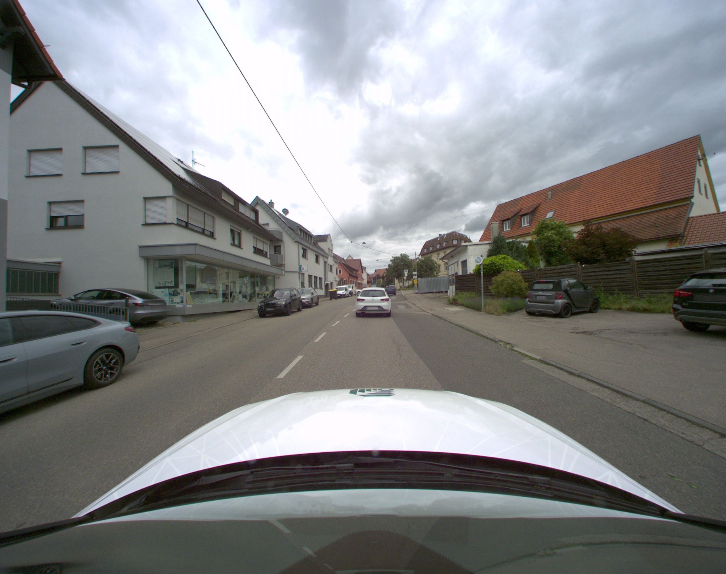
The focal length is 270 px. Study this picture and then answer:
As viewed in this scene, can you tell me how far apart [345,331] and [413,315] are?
18.6ft

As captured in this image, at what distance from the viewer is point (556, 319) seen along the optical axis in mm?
10072

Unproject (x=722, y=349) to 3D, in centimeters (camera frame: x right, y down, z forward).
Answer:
(692, 124, 530)

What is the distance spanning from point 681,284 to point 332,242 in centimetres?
4539

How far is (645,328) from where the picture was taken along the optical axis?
7.51m

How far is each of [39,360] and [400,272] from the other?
7615 centimetres

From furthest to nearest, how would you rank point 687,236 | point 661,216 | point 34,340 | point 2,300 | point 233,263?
point 661,216 → point 687,236 → point 233,263 → point 2,300 → point 34,340

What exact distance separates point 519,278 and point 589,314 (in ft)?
11.9

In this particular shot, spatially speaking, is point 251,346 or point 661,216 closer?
point 251,346

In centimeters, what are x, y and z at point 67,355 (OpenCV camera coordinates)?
(-467, 108, 423)

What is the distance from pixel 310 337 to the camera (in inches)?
325

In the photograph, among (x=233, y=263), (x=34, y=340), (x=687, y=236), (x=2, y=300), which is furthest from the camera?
(x=687, y=236)

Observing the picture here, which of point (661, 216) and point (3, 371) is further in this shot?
point (661, 216)

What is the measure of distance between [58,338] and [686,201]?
35036 millimetres

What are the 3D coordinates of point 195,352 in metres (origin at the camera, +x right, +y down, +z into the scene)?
(-4.59, 1.74, 7.20)

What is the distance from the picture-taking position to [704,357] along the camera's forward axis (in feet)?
16.3

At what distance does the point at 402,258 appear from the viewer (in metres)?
79.9

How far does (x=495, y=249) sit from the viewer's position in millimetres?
20308

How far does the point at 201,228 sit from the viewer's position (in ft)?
54.3

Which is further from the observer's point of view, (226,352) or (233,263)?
(233,263)

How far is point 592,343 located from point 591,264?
8.52 meters

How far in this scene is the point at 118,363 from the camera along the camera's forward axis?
5.08m

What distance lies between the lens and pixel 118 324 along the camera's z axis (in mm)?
5336
